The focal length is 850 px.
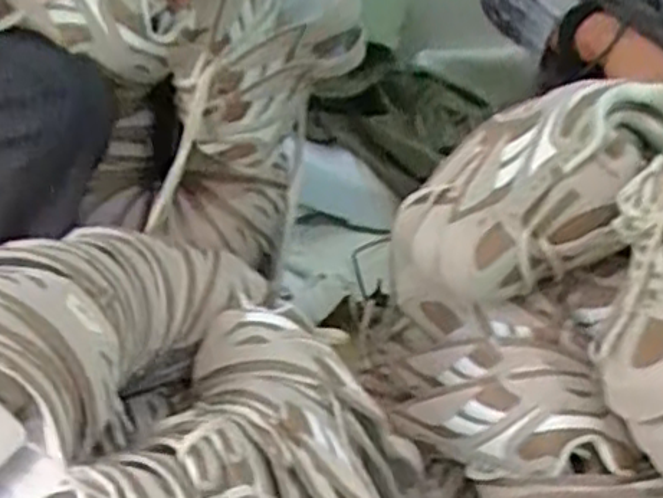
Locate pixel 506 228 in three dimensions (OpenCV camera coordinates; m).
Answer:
(0.155, -0.018, 0.747)

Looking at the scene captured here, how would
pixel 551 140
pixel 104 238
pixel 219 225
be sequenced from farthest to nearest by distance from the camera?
pixel 219 225 > pixel 104 238 > pixel 551 140

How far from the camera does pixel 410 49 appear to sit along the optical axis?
5.170ft

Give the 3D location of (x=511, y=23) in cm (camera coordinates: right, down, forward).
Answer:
(22.0, -27.5, 103.5)

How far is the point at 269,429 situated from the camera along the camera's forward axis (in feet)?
2.198

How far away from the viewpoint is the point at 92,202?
106.8cm

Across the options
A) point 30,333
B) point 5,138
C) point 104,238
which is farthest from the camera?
point 5,138

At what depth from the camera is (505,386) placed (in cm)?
74.9

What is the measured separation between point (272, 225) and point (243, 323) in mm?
282

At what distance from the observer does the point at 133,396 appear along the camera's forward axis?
846mm

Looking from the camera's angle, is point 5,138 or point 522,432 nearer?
point 522,432

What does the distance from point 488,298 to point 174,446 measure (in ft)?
1.078

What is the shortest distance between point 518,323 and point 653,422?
0.199m

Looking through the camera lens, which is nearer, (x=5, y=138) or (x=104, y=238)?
(x=104, y=238)

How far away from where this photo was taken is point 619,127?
2.357 feet

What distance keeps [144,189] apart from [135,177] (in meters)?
0.033

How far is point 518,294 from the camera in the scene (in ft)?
2.614

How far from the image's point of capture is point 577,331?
31.81 inches

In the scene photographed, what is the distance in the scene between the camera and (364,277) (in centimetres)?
132.1

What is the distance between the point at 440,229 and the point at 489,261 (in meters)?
0.057

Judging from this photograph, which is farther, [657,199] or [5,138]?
[5,138]

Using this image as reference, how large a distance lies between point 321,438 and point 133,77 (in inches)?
16.67

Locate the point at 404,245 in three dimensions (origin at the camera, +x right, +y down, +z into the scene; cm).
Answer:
(7.2, -0.4, 83.5)
